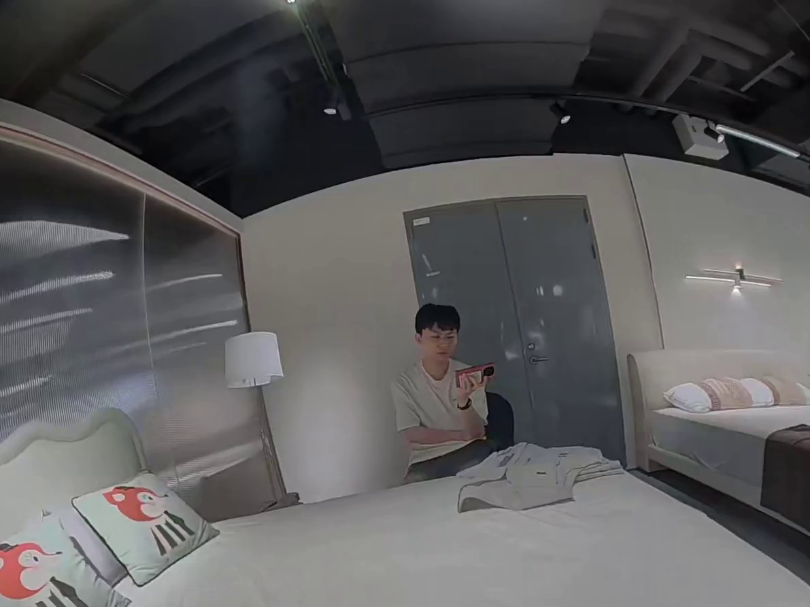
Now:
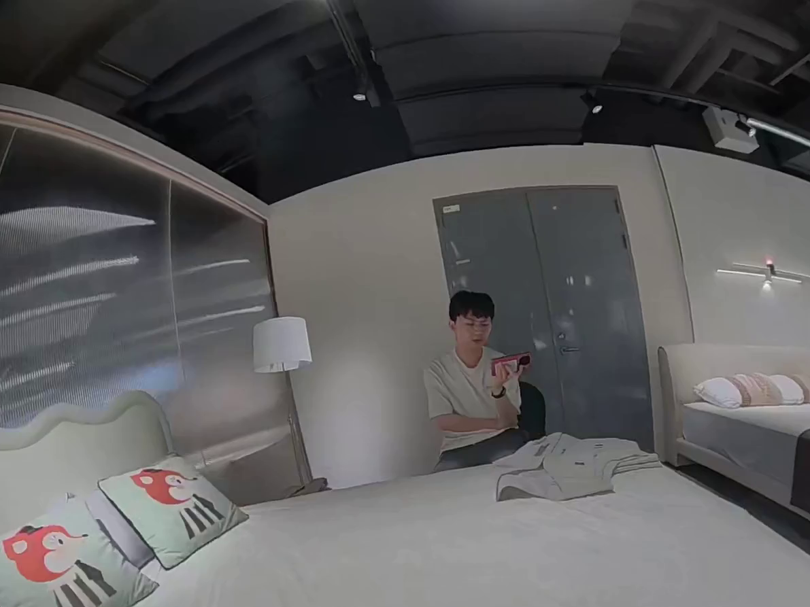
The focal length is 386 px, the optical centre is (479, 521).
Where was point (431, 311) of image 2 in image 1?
[400, 324]
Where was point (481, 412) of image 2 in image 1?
[448, 424]
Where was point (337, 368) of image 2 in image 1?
[308, 381]
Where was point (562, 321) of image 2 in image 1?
[533, 331]
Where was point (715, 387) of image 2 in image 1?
[685, 392]
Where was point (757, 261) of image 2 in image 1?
[726, 266]
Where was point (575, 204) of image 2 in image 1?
[544, 215]
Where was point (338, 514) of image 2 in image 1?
[307, 529]
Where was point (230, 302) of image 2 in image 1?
[203, 317]
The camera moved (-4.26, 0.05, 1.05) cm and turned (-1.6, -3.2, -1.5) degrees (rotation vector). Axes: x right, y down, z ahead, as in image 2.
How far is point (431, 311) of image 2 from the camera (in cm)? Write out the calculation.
Same point in image 1: (400, 324)
Lens distortion: too large to triangulate
Depth by eye ≈ 258.3 cm
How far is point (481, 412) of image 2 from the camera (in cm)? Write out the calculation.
Same point in image 1: (448, 424)
Lens distortion: small
Without the rotation = (448, 424) rotated by (1.6, 3.2, 1.5) degrees = (472, 412)
Shift in x = 472 - 481 = -9 px, too small to triangulate
Depth by eye ≈ 166.8 cm
